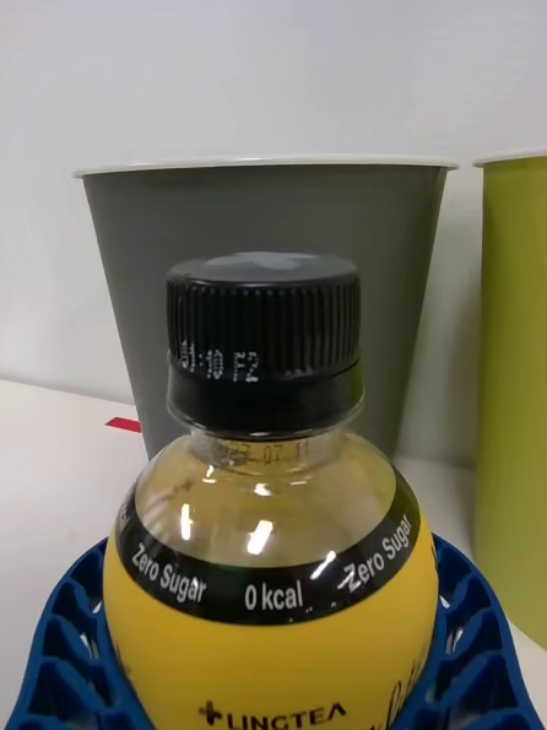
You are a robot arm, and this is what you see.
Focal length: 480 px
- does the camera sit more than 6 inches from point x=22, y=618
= yes
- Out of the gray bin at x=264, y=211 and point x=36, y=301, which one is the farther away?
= point x=36, y=301
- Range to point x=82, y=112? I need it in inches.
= 16.3
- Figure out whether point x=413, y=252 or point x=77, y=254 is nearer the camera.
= point x=413, y=252
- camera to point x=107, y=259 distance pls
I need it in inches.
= 9.4
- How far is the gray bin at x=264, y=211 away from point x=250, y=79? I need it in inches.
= 8.6
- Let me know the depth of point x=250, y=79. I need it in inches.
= 13.7
